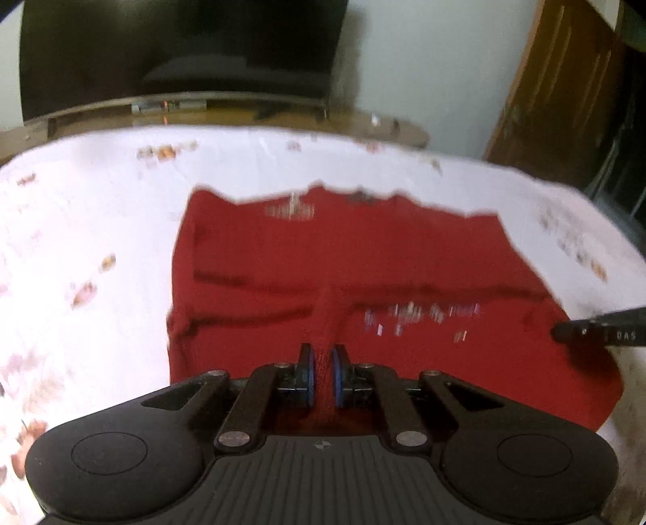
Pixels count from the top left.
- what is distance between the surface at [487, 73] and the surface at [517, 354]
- Around 1483 millimetres.
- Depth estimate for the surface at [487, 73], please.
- I'd say 1060 millimetres.
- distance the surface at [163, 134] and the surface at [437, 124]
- I get 1266 millimetres.
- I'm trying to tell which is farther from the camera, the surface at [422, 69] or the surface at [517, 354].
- The farther one is the surface at [422, 69].
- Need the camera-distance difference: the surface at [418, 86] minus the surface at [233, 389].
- Looks like 1020 millimetres.
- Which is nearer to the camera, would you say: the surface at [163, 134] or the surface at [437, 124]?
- The surface at [163, 134].
